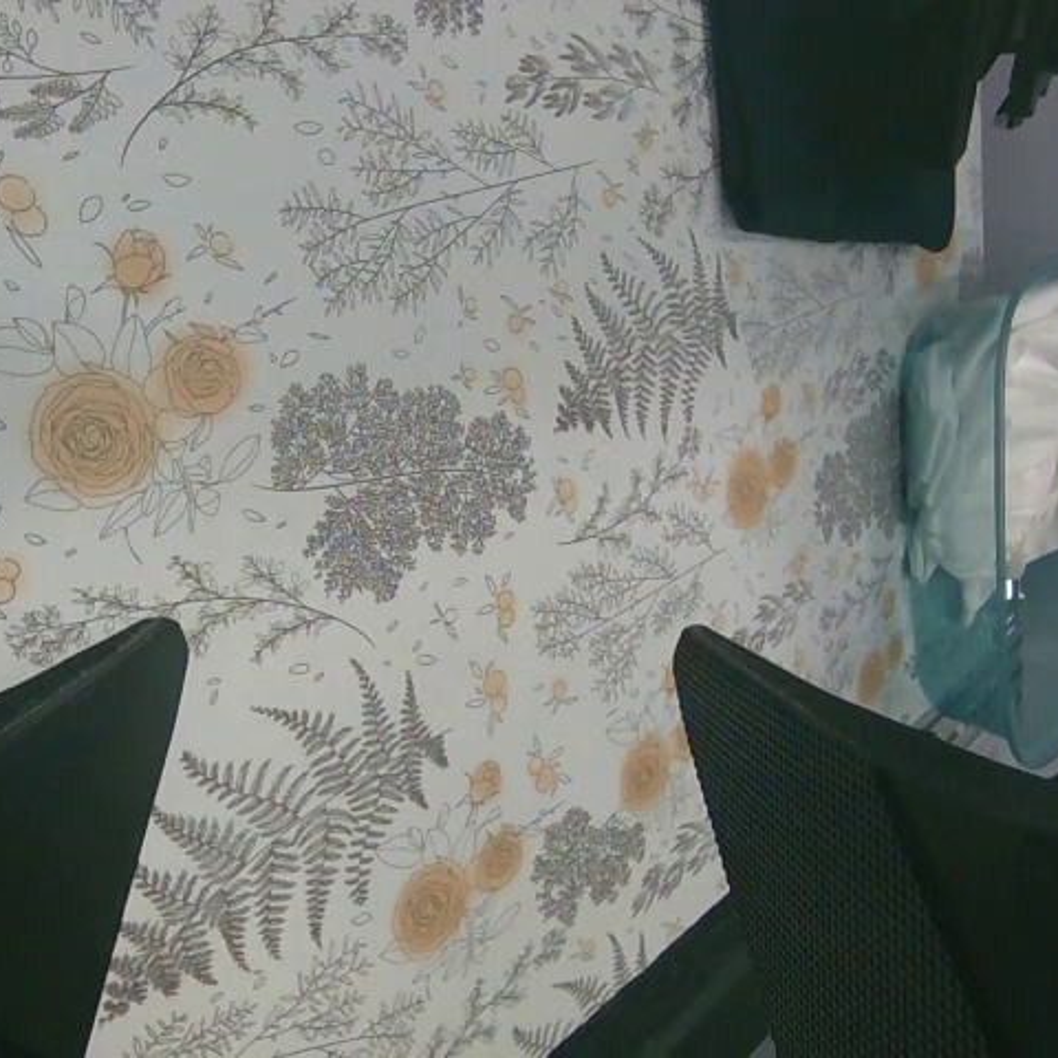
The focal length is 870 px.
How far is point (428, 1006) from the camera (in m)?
0.369
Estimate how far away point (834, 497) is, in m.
0.561
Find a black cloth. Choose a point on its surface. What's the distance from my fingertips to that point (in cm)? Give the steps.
Where the fingertips would meet: at (422, 641), depth ≈ 14.9 cm
Black cloth: at (847, 98), depth ≈ 48.1 cm
Forward = object depth - fingertip depth = 48.1 - 14.9 = 33.2 cm
Right of the fingertips ≈ 23.6 cm
Down from the fingertips ≈ -26.5 cm
Total distance = sqrt(forward^2 + right^2 + down^2) = sqrt(33.2^2 + 23.6^2 + (-26.5)^2) = 48.6 cm
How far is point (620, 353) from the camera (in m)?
0.416
